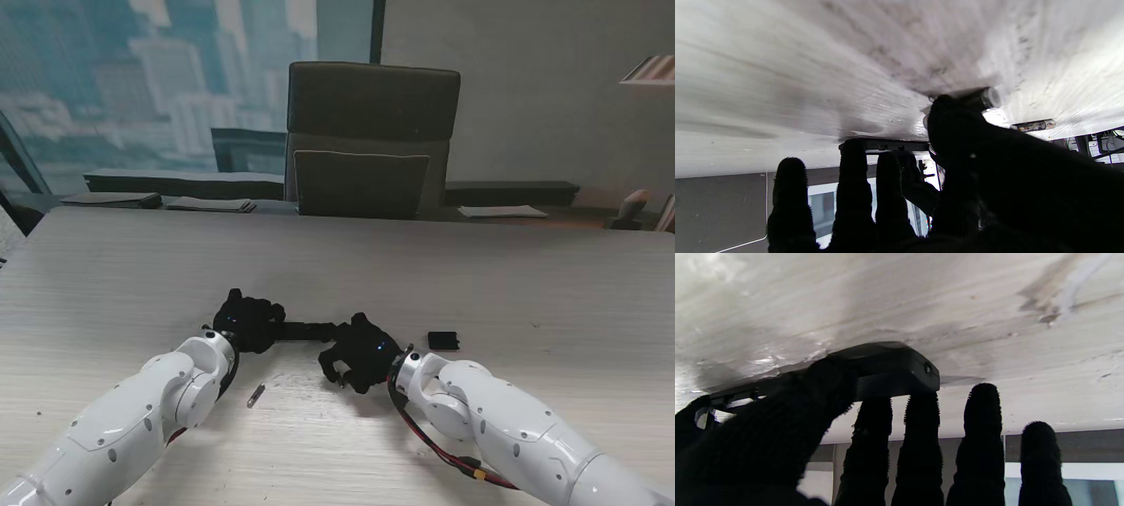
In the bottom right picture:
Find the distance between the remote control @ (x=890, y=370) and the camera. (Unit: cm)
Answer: 9.6 centimetres
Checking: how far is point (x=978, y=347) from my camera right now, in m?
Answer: 0.105 metres
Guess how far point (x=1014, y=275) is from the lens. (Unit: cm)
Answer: 6.6 centimetres
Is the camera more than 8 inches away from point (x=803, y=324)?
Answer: no
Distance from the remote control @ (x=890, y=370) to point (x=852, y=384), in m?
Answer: 0.016 metres
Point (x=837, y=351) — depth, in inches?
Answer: 4.0 inches
